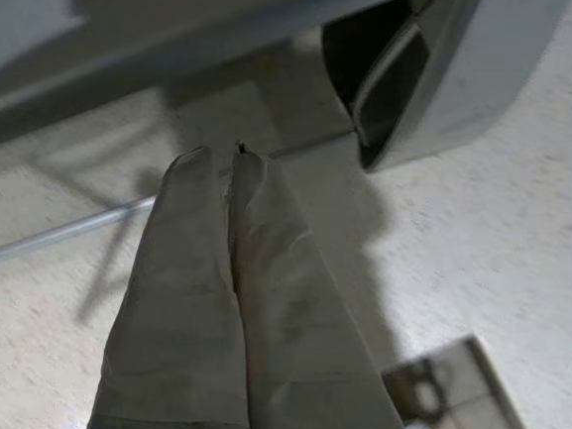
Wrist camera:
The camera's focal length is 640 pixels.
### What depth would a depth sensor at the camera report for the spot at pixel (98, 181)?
37.7 cm.

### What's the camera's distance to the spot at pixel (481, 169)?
36.6 cm.

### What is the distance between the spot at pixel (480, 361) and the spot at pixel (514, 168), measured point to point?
10.5 cm.

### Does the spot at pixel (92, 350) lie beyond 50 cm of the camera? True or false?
False.

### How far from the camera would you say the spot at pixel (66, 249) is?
37.9 cm.

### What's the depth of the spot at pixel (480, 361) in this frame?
37.1 cm.

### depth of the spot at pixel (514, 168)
36.5 cm.

